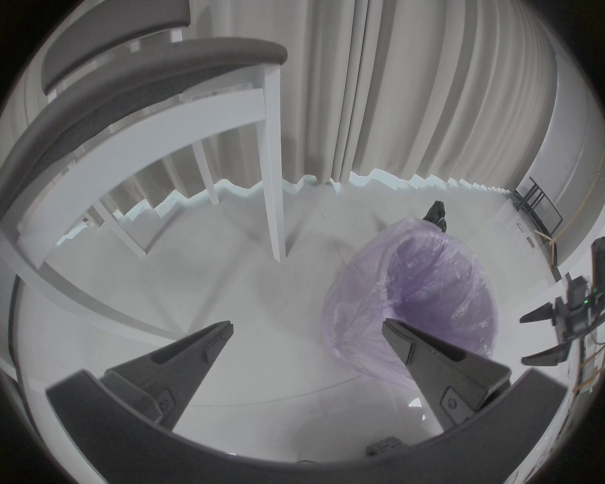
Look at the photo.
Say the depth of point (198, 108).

Approx. 10.7 centimetres

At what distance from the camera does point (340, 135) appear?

Approx. 51.6 centimetres

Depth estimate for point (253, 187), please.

Approx. 66.6 centimetres

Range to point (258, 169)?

Approx. 61.1 centimetres

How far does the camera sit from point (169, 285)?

Approx. 38.2 centimetres

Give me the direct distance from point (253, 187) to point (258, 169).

Approx. 8.9 centimetres

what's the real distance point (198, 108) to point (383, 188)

Approx. 81.8 centimetres

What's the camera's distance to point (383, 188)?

Approx. 73.9 centimetres

